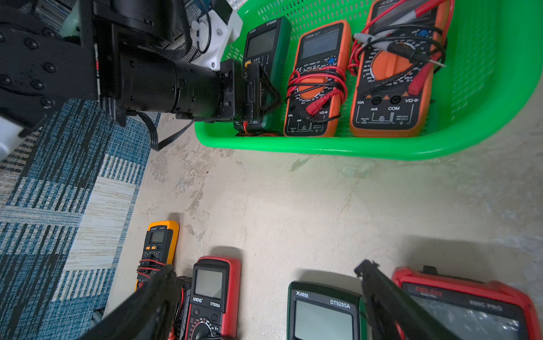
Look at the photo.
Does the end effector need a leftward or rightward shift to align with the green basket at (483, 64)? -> right
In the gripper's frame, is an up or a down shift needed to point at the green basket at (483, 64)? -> up
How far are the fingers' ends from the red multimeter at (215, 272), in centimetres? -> 24.6
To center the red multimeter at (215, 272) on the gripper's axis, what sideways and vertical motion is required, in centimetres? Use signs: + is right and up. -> -8.4, -18.4
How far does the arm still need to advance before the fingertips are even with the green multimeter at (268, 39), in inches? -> 13.2
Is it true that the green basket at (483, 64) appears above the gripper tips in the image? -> yes
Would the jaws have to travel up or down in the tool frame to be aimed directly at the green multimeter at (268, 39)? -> up
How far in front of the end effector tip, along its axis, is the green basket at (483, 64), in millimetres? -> 124
